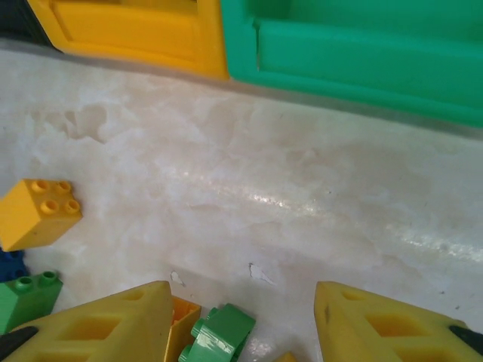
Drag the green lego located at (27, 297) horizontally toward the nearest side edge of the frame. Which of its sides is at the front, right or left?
left
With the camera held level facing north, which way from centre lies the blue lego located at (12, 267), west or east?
west
